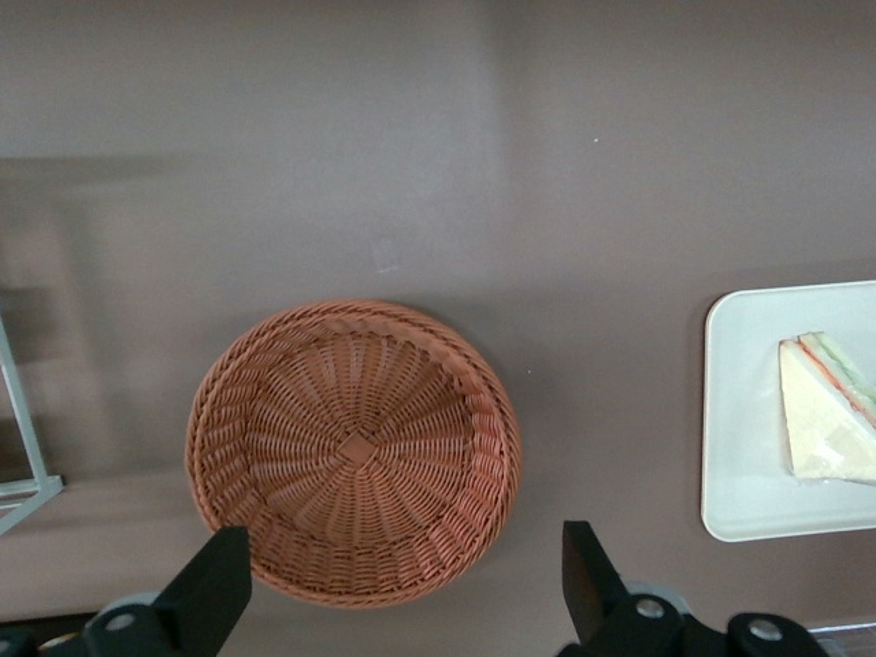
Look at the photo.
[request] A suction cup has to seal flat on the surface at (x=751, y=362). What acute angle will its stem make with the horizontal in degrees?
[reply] 89
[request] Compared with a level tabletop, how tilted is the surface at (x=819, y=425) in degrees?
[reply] 81
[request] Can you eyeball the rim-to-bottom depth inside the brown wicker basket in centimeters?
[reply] 4.5
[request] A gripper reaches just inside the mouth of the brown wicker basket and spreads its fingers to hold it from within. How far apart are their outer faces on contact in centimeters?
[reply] 27.3
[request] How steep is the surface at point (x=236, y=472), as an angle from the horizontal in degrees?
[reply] 52
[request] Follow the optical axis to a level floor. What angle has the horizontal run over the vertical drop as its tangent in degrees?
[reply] 10
